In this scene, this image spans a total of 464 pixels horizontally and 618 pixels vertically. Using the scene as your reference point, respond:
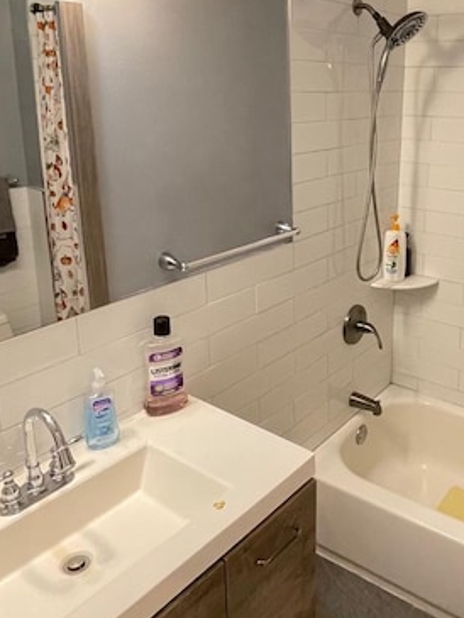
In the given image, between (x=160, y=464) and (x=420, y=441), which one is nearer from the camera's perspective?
(x=160, y=464)

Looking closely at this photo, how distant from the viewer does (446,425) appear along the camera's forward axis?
248cm

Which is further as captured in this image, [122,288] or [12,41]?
[122,288]

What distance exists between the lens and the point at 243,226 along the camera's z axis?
67.3 inches

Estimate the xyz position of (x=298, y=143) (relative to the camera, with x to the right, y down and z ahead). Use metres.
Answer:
(0.21, -0.52, 1.82)

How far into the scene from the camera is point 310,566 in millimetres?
1445

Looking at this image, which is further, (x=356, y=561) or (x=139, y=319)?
(x=356, y=561)

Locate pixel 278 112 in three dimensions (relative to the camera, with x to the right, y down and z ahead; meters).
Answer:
(0.14, -0.58, 1.72)

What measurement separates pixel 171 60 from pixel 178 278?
54 cm

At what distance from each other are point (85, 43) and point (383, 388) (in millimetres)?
1871

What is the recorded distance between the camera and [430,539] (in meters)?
1.87

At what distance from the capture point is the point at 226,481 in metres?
1.31

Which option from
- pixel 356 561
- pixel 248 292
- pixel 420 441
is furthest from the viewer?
pixel 420 441

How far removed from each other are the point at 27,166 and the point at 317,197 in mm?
966

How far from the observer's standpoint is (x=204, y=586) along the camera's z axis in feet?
3.90

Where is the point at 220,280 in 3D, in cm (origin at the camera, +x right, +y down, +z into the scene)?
(-2, -9, 170)

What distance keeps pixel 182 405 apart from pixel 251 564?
439mm

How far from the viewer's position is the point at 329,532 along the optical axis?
2.17 meters

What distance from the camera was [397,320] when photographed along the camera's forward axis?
2.56 m

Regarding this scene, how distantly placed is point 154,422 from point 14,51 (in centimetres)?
86

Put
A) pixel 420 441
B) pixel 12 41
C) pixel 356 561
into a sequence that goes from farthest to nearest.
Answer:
pixel 420 441 > pixel 356 561 > pixel 12 41

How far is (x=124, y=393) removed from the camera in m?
1.54

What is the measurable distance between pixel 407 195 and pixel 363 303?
0.49 m
